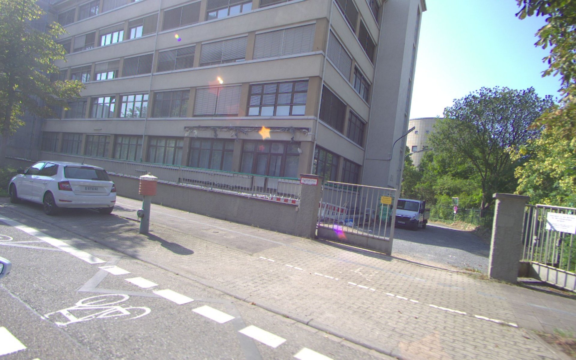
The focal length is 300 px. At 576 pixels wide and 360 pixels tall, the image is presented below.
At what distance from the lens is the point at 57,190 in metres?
7.99

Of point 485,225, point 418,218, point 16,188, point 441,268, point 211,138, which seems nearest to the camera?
point 441,268

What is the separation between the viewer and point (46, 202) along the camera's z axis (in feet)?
26.8

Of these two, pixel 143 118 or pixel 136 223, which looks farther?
pixel 143 118

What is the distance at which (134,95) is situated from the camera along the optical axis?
30291 mm

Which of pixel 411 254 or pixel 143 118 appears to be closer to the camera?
pixel 411 254

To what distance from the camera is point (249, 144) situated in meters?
22.6

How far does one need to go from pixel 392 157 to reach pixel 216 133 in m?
16.9

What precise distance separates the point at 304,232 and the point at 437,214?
34.6 meters

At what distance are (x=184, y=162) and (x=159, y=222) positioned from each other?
58.0 ft

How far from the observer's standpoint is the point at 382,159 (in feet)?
94.6

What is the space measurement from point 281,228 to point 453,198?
32348 mm

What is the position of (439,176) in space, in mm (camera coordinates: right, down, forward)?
(21564, -1540, 42398)

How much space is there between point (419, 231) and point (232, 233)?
700 inches

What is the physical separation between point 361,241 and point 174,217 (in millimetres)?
6174

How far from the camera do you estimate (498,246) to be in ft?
22.1

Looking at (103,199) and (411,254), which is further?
(411,254)

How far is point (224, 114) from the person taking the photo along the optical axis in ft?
78.0

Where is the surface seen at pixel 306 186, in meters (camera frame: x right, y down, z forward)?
(0.54, -0.04, 9.27)

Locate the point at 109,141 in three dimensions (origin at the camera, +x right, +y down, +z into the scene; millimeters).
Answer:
(-19285, -4779, 31739)

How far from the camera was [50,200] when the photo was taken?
8.16 metres

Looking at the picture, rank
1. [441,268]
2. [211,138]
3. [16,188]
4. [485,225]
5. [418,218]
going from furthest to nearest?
[485,225] > [211,138] > [418,218] > [16,188] > [441,268]

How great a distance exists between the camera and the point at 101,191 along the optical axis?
8.77m
